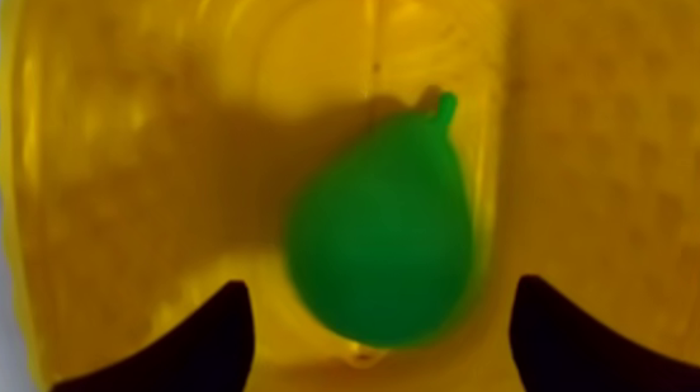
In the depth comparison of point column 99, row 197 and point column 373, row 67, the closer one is point column 99, row 197.
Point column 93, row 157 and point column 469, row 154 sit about 0.146 meters from each other.
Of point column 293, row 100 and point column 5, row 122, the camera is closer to point column 5, row 122.
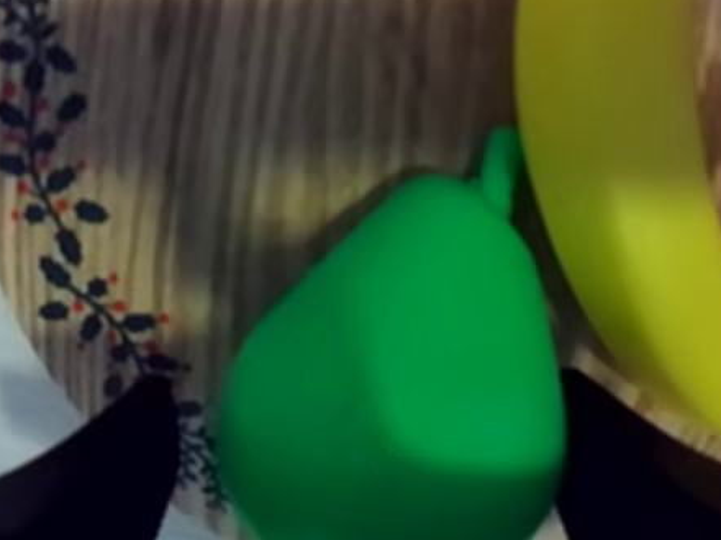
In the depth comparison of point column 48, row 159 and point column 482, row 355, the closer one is point column 482, row 355.
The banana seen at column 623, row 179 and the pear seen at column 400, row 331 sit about 0.047 meters from each other.
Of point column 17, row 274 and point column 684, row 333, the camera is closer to point column 684, row 333.
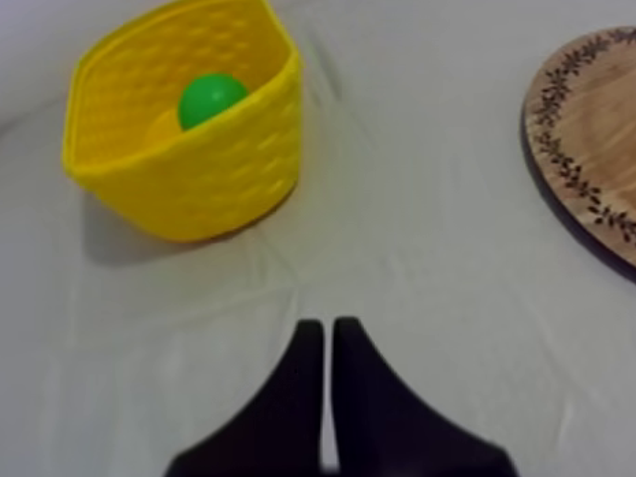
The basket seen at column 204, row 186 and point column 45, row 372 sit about 0.209 meters from each other.
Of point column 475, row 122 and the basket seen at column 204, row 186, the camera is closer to the basket seen at column 204, row 186.
